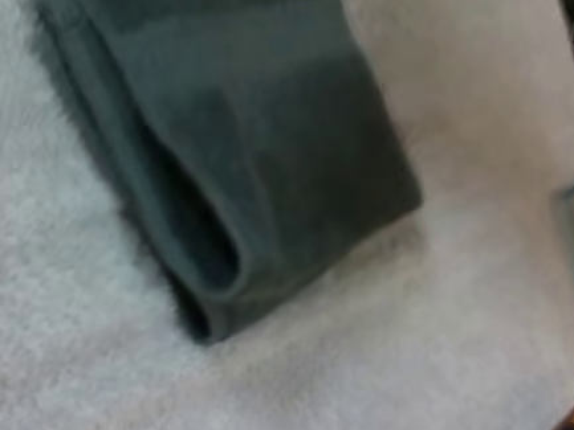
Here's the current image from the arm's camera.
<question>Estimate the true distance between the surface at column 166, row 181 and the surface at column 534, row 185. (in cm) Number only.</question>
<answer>28.6</answer>
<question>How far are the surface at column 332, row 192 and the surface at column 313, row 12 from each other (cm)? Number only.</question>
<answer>7.9</answer>
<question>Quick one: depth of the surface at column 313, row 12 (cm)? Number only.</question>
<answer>34.8</answer>
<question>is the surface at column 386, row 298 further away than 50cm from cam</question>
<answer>no</answer>
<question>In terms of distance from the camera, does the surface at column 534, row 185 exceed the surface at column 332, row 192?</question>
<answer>yes</answer>
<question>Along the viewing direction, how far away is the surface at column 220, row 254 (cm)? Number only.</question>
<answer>28.8</answer>
